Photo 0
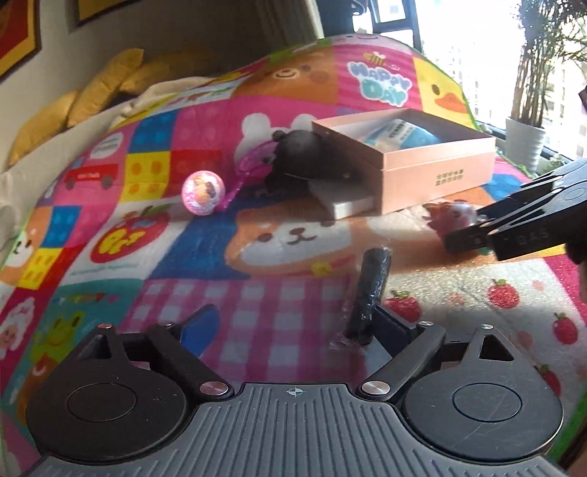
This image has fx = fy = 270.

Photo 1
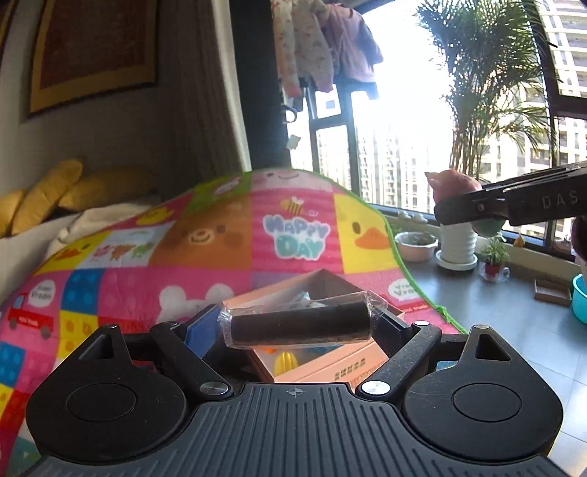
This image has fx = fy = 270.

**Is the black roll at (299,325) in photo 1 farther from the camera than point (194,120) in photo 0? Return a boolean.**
false

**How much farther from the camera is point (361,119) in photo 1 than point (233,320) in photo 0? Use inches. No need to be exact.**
89 inches

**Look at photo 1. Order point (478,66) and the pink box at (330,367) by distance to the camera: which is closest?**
the pink box at (330,367)

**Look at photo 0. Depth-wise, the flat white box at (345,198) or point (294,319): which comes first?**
point (294,319)

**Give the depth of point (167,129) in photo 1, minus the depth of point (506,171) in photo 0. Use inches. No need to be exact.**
29 inches

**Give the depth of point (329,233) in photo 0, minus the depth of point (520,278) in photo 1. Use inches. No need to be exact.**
-42 inches

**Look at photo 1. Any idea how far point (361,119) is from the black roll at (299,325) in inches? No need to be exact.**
107 inches

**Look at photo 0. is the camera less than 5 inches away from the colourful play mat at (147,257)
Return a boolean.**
false

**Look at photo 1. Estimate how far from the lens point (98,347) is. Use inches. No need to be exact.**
3 inches

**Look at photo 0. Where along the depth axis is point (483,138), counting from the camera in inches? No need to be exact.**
11 inches

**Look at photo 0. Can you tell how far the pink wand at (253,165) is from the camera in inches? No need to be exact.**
16 inches

